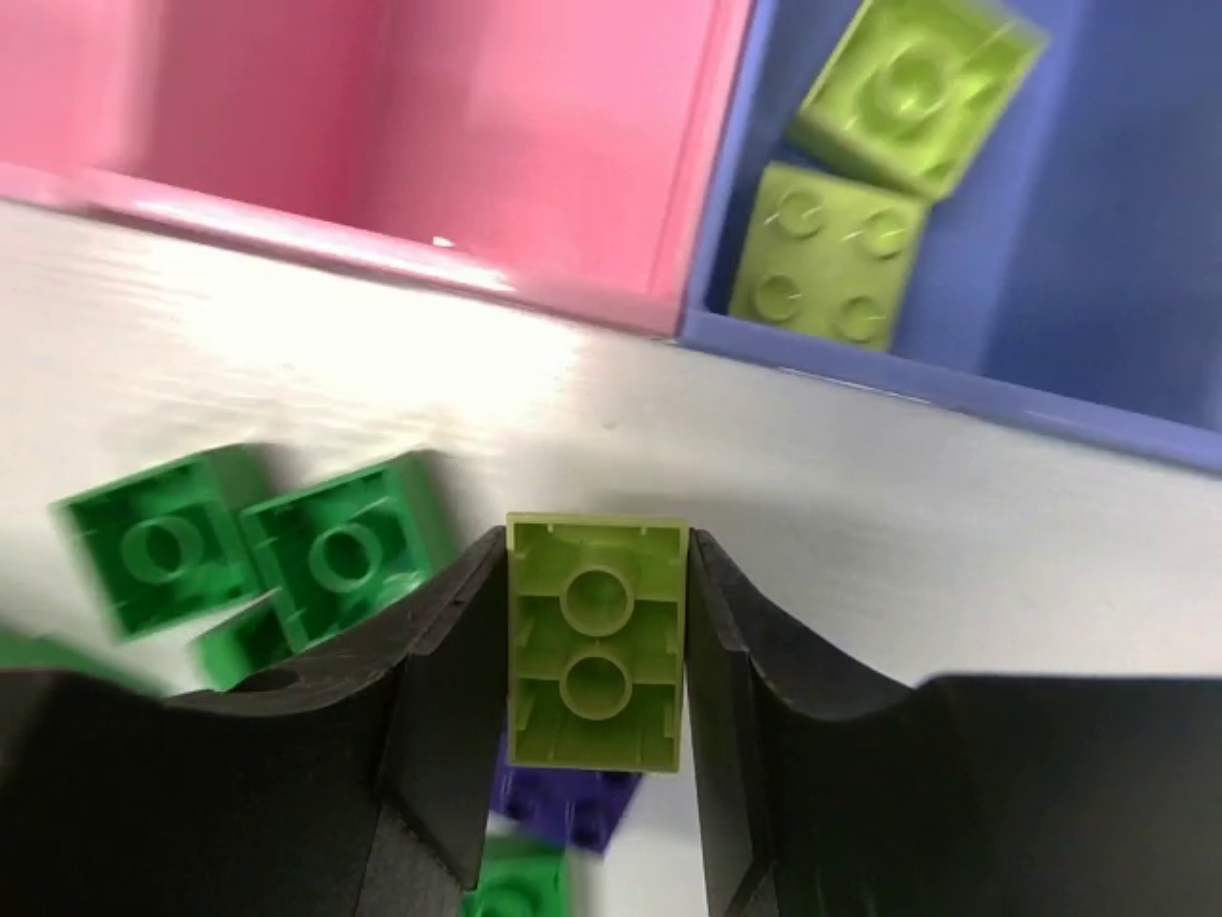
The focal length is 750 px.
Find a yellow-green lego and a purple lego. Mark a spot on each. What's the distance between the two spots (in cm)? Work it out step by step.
Yellow-green lego: pixel (833, 243), depth ≈ 14.3 cm
Purple lego: pixel (566, 807), depth ≈ 16.3 cm
Difference in the image plane ≈ 12.9 cm
Depth difference = 16.3 - 14.3 = 2.0 cm
Straight-line distance = sqrt(difference in the image plane^2 + depth difference^2) = sqrt(12.9^2 + 2.0^2) = 13.1 cm
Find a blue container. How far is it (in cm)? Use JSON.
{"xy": [1062, 306], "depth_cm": 16.2}
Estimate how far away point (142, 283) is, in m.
0.17
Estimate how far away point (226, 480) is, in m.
0.15
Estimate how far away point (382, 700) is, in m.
0.07
